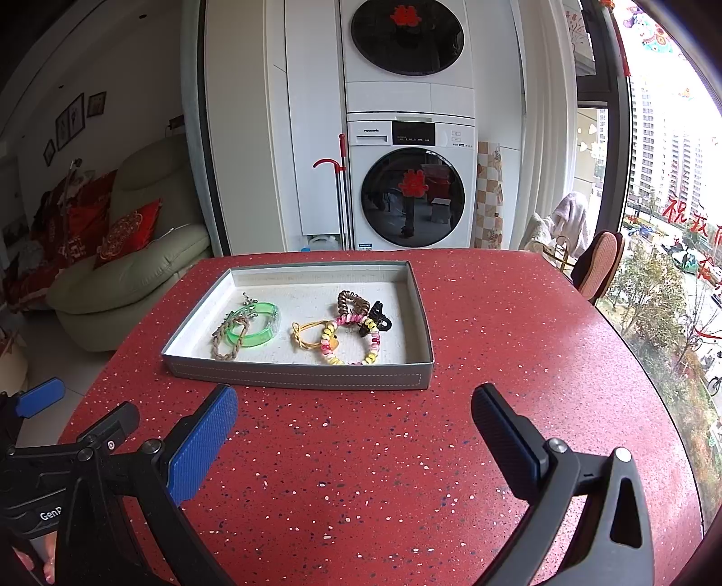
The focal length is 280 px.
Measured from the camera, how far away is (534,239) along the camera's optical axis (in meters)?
0.74

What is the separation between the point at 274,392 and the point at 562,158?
122.8 centimetres

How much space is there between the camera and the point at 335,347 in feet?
0.99

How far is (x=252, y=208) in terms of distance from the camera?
1.01m

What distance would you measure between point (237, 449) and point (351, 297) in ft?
0.76

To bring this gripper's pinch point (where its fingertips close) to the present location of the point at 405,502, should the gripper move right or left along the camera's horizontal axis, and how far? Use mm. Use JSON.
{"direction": "right", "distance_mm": 37}

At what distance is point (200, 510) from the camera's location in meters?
0.15

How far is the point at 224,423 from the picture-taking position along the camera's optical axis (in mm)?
94

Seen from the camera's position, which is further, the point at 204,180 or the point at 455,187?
the point at 455,187

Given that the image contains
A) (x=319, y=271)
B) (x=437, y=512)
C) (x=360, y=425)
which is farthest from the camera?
(x=319, y=271)

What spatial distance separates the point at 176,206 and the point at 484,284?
4.762 feet

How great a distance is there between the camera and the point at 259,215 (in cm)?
102.3

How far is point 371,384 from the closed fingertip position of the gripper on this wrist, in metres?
0.13

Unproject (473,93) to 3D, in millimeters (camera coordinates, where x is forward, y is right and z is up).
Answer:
(883, 540, 965)

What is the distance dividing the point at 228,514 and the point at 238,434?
0.258 feet

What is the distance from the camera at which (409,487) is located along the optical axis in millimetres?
175

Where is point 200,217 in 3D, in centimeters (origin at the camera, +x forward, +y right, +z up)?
(115.4, -74.4, 44.4)

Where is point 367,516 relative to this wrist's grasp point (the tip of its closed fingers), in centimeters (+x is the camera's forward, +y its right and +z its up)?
(2.9, 0.9, -11.3)

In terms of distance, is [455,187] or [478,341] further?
[455,187]

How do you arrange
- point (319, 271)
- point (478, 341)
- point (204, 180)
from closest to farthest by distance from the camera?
point (478, 341) → point (319, 271) → point (204, 180)

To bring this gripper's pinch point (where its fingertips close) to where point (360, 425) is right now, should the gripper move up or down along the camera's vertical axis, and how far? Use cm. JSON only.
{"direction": "down", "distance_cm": 6.6}

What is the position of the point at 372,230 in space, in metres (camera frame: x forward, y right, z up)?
(1.318, 0.095, 0.379)

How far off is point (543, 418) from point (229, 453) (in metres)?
0.29

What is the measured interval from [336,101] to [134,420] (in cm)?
132.8

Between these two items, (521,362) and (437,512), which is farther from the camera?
(521,362)

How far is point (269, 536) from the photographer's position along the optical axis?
143 mm

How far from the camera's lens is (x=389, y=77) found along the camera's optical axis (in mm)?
886
